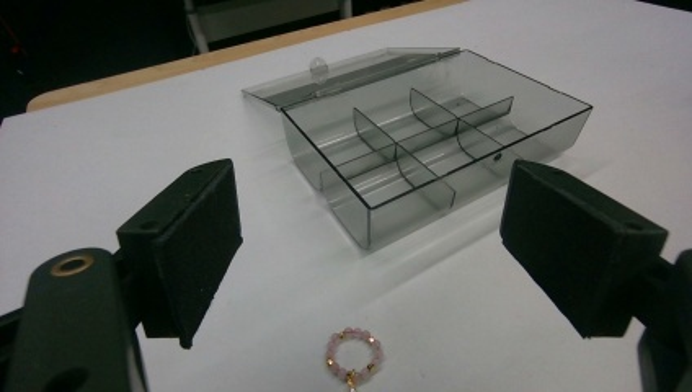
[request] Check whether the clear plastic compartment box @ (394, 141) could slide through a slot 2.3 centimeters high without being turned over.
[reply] no
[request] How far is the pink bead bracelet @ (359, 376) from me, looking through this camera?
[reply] 16.7 centimeters
